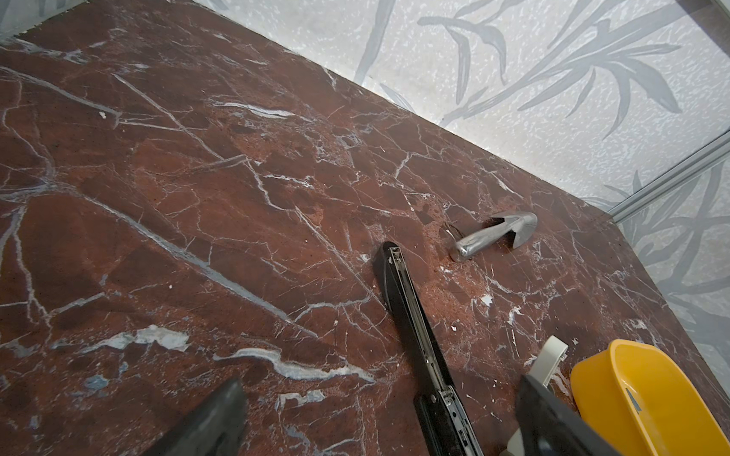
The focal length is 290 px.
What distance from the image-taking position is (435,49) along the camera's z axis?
0.53 m

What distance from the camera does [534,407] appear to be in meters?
0.08

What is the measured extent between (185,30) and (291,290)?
386 millimetres

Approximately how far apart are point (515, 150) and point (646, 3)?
0.999ft

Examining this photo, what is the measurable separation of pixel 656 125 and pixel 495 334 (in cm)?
67.5

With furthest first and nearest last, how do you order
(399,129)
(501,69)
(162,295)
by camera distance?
(501,69) > (399,129) > (162,295)

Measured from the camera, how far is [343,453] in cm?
21.1

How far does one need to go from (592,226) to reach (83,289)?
0.87 metres

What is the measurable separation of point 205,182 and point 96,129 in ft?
0.32

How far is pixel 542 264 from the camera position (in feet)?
1.53

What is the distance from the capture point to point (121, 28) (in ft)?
1.18

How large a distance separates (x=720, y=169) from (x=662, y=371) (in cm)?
60.3

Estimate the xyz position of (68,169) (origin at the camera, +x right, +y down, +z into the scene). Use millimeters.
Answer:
(-237, -44, 244)

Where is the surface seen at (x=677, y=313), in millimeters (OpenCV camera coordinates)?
(740, 188, 641)

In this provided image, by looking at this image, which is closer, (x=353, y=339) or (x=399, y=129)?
(x=353, y=339)

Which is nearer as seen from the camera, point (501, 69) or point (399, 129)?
point (399, 129)

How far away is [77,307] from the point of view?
7.77 inches

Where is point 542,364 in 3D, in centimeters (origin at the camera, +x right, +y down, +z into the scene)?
(17.7, 12.7, 27.7)

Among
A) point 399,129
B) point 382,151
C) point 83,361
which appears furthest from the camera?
point 399,129

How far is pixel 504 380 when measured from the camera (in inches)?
12.07

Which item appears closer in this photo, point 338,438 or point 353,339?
point 338,438

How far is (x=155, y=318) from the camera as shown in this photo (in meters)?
0.21

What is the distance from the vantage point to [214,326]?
223 millimetres
